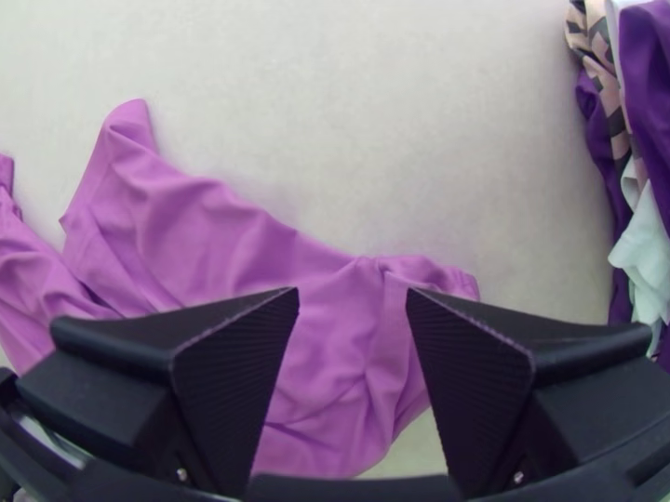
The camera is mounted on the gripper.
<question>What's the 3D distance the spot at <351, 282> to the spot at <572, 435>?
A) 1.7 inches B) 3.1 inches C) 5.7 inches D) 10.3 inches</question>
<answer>C</answer>
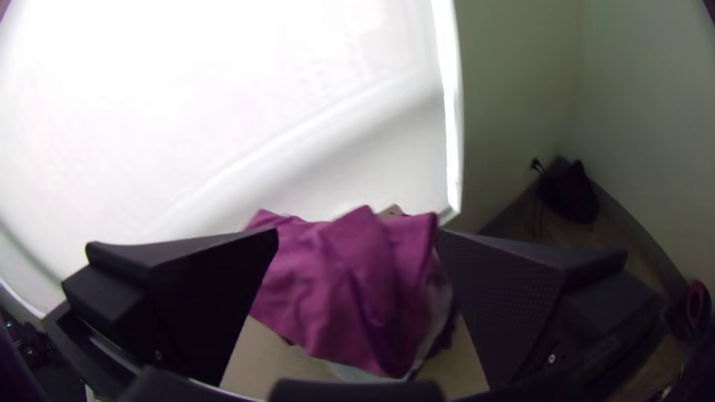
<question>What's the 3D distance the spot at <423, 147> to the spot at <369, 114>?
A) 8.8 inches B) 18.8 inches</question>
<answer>A</answer>
